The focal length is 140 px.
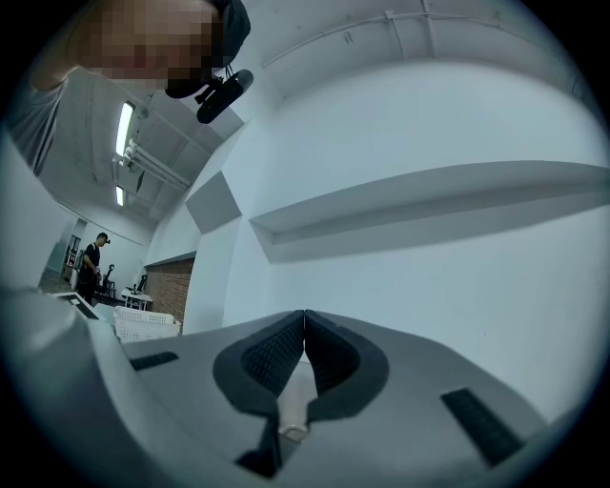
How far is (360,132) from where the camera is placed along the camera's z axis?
0.44 metres

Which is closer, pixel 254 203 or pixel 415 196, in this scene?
pixel 415 196

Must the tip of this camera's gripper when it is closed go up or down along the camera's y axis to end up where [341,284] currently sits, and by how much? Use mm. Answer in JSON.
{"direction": "down", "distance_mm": 83}

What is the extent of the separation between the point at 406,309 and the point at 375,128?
2.009 feet

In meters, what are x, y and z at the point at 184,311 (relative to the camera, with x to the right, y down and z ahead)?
(-1.031, 0.586, 0.949)

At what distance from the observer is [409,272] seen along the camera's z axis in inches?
14.24

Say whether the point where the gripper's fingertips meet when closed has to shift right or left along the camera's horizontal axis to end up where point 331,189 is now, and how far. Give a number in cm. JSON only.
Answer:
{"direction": "right", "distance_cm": 8.4}

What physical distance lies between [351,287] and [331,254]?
0.446 feet

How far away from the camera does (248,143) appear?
61.7 centimetres

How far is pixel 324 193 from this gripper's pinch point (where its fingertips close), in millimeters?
367

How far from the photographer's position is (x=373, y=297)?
0.39 meters

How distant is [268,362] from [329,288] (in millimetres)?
426

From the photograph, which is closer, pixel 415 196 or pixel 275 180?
pixel 415 196

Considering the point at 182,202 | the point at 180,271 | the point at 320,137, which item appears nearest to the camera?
the point at 320,137

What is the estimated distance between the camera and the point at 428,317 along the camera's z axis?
0.29 metres

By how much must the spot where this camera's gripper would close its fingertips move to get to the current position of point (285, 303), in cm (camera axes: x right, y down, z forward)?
(-6.7, 18.0, 41.7)

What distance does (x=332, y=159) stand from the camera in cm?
45.2

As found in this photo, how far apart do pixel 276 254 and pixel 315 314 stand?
0.55 m

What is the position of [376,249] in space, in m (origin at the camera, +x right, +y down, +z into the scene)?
(0.228, 0.021, 0.434)

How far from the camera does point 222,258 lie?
510mm

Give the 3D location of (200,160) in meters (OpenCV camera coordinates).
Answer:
(-1.758, -1.389, 1.918)

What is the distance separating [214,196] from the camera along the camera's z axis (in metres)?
0.55

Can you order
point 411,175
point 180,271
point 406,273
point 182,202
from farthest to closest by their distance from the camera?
point 182,202
point 180,271
point 406,273
point 411,175

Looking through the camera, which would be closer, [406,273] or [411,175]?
[411,175]

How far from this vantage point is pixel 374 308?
377 millimetres

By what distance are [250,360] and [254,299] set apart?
52.3cm

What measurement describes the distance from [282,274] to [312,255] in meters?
0.15
